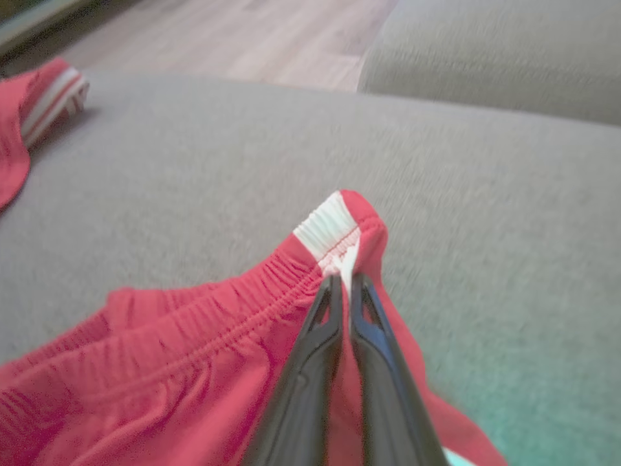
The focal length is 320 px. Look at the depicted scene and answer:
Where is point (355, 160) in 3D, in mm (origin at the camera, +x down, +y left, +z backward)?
(-43, -27, -194)

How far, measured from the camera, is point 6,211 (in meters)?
0.243

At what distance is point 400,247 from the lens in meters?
0.143

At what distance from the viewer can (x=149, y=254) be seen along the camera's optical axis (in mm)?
177

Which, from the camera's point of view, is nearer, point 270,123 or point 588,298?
point 588,298

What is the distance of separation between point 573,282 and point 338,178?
0.124 metres

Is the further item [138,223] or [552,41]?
[552,41]

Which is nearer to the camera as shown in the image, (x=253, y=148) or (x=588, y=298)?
(x=588, y=298)

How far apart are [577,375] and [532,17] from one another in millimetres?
380

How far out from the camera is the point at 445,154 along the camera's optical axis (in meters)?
0.183

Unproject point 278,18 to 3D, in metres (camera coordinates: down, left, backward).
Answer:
(-0.963, 0.140, -1.514)

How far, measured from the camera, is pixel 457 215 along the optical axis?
14.9 centimetres

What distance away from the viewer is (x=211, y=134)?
250 millimetres

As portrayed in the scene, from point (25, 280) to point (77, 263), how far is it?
0.033 meters

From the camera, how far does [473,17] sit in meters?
0.348

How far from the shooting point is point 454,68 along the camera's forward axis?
0.330m

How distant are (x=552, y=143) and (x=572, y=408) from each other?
14.9 centimetres

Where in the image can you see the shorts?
[186,363]
